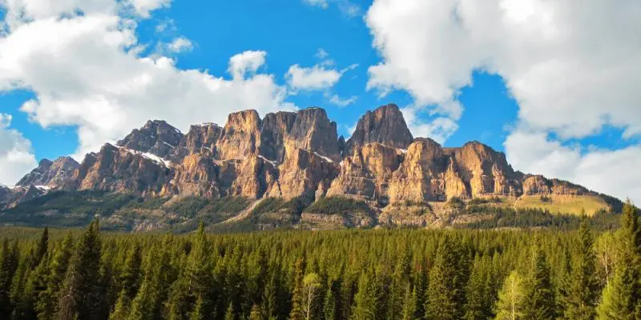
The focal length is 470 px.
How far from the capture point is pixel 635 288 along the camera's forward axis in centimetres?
4194

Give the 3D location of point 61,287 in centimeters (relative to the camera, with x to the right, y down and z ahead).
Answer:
(-4148, 2045, 7500)

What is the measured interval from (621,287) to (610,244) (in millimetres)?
20932

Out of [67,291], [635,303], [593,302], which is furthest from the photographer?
[67,291]

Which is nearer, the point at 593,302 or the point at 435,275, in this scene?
the point at 593,302

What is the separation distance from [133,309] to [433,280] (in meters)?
47.5

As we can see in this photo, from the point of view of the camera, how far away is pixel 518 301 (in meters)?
54.4

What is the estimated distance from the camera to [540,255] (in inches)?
2990

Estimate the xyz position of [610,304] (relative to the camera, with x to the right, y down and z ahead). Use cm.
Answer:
(2603, 1296, 4200)

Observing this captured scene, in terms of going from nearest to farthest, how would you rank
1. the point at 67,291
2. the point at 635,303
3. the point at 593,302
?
1. the point at 635,303
2. the point at 593,302
3. the point at 67,291

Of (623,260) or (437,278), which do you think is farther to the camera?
(437,278)

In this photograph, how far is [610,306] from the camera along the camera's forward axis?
138 feet

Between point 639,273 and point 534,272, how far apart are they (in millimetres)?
27386

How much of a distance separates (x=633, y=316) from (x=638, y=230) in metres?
9.76

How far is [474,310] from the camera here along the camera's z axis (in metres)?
78.7

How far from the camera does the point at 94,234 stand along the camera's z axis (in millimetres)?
75062

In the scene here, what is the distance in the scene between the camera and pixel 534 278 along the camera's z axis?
65.7 metres

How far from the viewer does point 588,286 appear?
55750 mm

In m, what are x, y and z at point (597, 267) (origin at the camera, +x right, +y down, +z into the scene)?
(35.15, 13.68, 59.50)

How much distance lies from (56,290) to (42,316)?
4792 mm

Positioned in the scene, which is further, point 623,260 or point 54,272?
point 54,272

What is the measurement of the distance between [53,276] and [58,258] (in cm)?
297

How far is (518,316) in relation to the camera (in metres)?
54.4
